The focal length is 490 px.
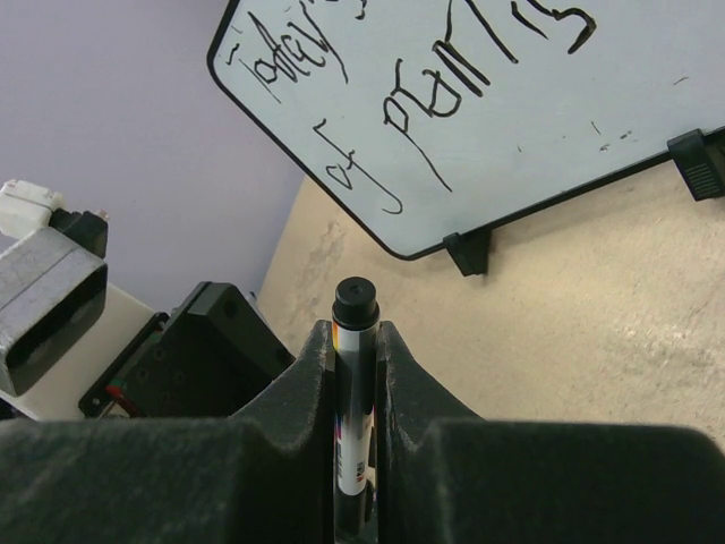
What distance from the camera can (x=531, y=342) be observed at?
0.291m

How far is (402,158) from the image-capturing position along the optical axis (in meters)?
0.320

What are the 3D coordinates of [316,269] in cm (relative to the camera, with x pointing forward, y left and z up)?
(61.5, 5.7, 0.3)

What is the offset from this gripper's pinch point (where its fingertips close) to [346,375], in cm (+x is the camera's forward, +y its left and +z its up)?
(-3.2, 0.2, 0.4)

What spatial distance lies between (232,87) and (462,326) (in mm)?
238

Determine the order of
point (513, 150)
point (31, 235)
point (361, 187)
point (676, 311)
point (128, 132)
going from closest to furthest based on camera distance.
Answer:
point (31, 235) < point (676, 311) < point (513, 150) < point (361, 187) < point (128, 132)

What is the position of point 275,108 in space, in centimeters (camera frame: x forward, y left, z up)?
(34.8, 6.1, 11.5)

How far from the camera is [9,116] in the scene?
639 mm

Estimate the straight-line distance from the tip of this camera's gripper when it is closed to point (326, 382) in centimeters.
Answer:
4.2

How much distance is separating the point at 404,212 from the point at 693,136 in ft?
0.611

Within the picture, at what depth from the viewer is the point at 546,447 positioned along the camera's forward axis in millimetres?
33

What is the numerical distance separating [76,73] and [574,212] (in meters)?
0.665

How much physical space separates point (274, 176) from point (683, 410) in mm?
675

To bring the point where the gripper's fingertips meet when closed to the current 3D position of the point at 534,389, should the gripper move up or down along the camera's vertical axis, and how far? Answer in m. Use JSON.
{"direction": "down", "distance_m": 0.039}

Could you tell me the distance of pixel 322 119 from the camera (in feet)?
1.091

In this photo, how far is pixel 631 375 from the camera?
234mm

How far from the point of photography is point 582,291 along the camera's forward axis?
271 mm

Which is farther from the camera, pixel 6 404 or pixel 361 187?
pixel 361 187

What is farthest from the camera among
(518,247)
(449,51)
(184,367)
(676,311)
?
(518,247)

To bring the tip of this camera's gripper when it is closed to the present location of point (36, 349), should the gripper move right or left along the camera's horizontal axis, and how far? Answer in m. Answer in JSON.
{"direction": "left", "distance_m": 0.099}

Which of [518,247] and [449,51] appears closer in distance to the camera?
[449,51]

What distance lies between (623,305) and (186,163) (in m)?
0.650

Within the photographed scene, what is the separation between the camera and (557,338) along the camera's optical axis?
277 millimetres

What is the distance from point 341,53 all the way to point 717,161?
196 millimetres

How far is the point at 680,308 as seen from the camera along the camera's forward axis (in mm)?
224

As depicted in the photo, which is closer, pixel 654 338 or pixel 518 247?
pixel 654 338

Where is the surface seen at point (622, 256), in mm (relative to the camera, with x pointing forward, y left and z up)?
(258, -136, 8)
